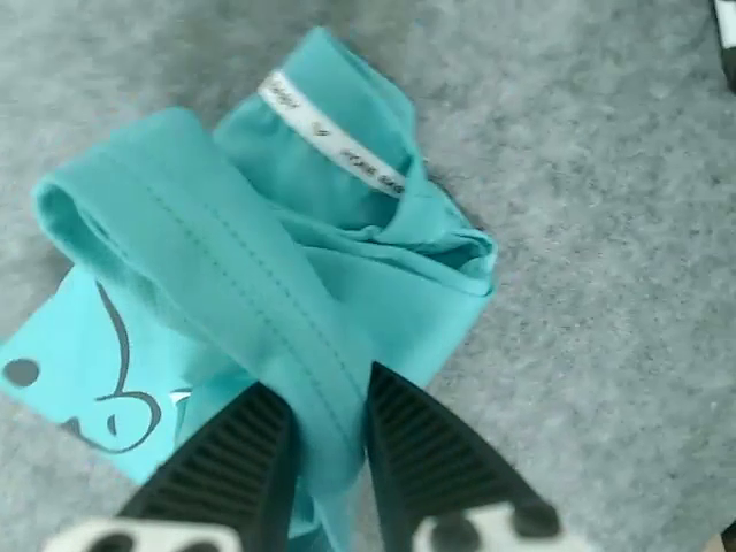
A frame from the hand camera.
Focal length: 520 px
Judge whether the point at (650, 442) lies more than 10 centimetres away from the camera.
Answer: yes
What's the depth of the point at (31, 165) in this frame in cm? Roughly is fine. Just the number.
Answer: 20
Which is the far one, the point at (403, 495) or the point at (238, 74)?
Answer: point at (238, 74)
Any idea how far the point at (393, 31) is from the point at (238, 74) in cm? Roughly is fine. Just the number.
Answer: 6
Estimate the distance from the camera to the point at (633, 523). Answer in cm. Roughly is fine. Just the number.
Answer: 22
